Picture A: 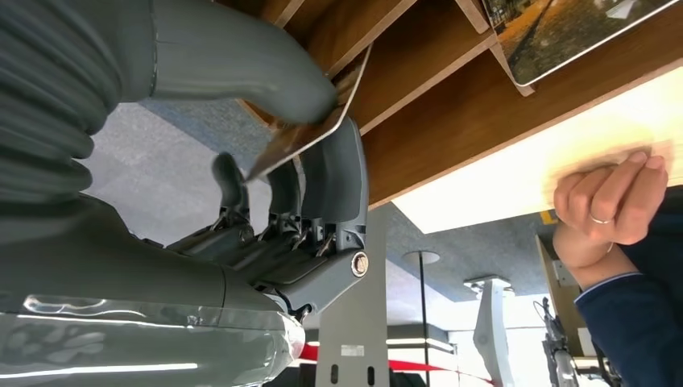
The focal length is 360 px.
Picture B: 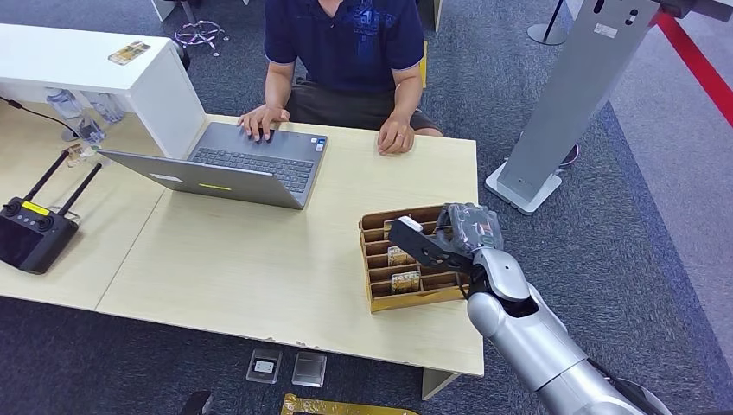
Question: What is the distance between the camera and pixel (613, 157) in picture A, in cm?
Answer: Approximately 33.3 cm.

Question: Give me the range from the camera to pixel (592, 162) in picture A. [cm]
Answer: Approximately 34.1 cm.

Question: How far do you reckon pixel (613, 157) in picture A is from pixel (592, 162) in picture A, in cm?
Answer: Approximately 1.7 cm.

